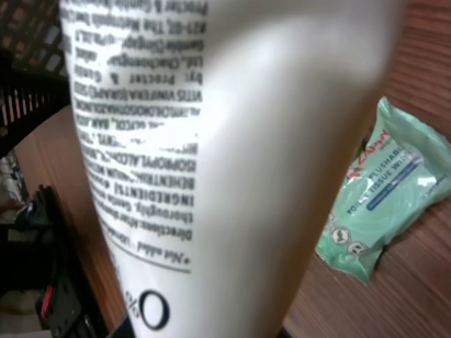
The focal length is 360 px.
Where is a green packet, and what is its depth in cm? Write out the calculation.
Pixel: (408, 169)
Opposite edges: (356, 276), (436, 133)
Size in pixels = √((436 - 356)² + (276 - 133)²) = 164 px
Physical size ≈ 11.6 cm
Depth = focal length × physical size / size in pixels = 360 × 11.6 / 164 = 25.5 cm
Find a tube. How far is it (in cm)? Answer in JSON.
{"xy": [228, 46], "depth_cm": 4.8}
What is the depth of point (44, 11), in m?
0.45
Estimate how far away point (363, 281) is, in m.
0.27
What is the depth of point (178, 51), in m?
0.05
